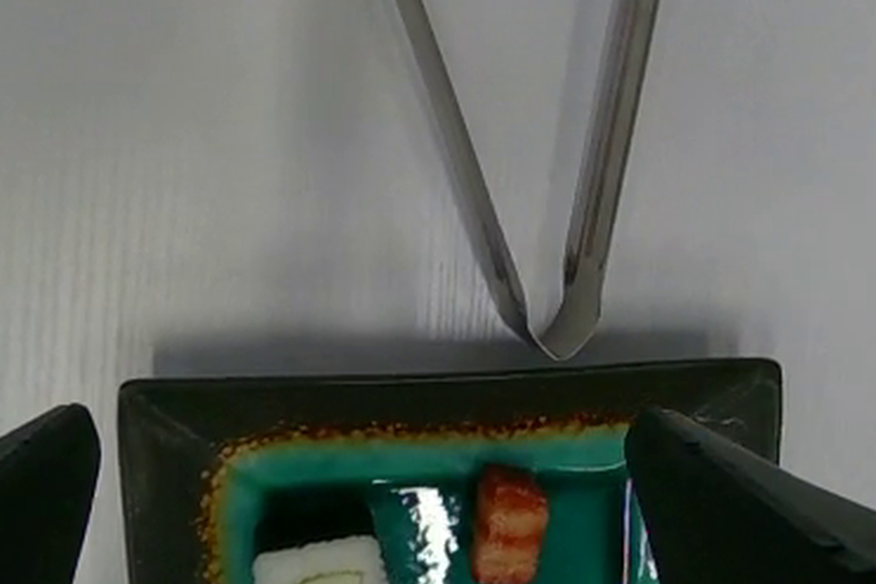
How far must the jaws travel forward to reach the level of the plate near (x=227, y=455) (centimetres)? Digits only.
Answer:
6.9
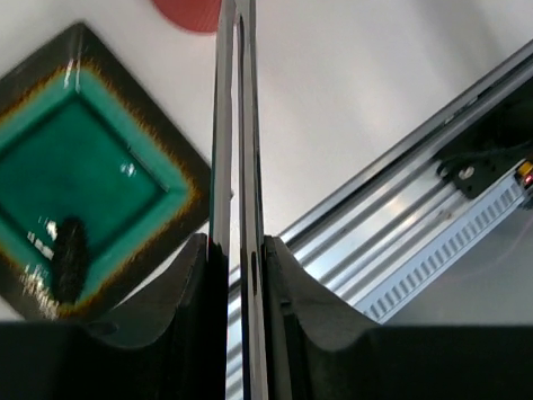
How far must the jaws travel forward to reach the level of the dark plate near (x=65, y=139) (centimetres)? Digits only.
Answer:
19.7
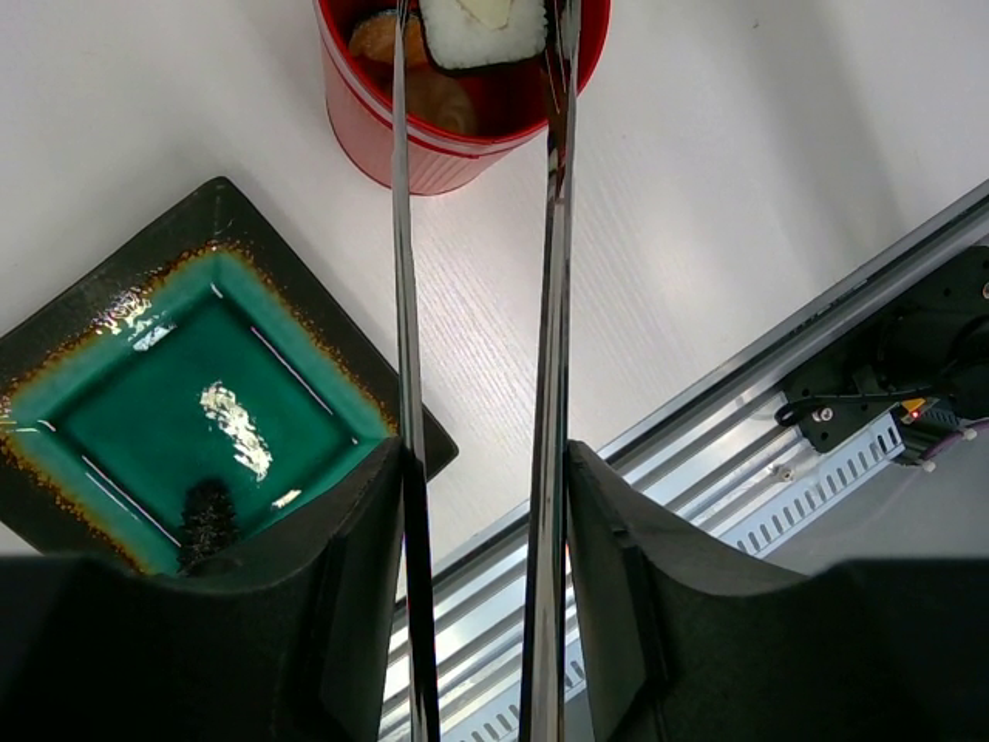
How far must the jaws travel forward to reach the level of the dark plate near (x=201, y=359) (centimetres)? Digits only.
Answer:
14.2
